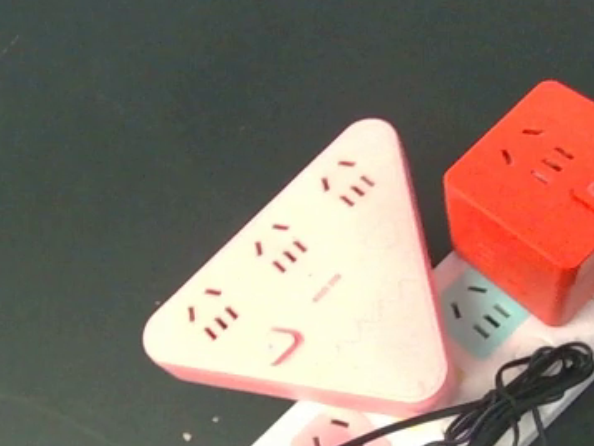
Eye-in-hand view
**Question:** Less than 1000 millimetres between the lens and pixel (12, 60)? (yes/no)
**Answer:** Yes

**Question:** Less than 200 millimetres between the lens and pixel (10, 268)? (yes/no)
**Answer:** No

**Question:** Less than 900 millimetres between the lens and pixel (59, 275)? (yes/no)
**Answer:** Yes

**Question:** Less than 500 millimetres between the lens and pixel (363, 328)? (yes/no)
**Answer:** Yes

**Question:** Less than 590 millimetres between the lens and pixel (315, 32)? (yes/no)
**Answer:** Yes

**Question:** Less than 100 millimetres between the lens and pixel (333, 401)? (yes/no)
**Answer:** No

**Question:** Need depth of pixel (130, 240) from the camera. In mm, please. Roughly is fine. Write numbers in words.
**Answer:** Three hundred eighty-eight millimetres

